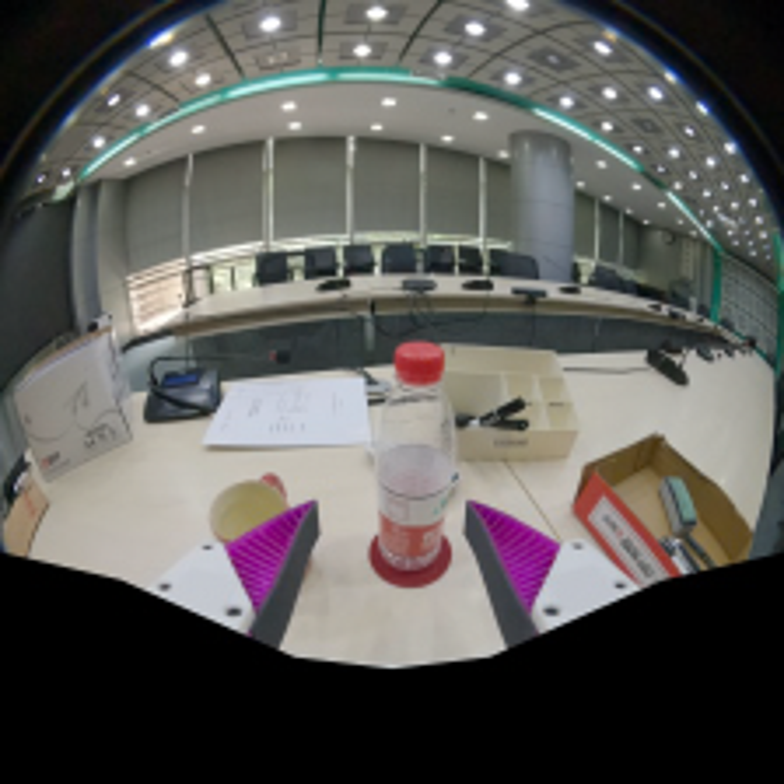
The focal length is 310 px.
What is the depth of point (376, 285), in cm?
192.1
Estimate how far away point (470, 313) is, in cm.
180.7
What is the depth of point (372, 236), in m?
4.771
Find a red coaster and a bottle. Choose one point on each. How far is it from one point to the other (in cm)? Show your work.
Red coaster: pixel (428, 575), depth: about 27.2 cm
Bottle: pixel (414, 435), depth: about 19.9 cm
Offset across the image: about 16.3 cm
Depth offset = 27.2 - 19.9 = 7.3 cm
Total distance = sqrt(offset across the image^2 + depth offset^2) = sqrt(16.3^2 + 7.3^2) = 17.9 cm
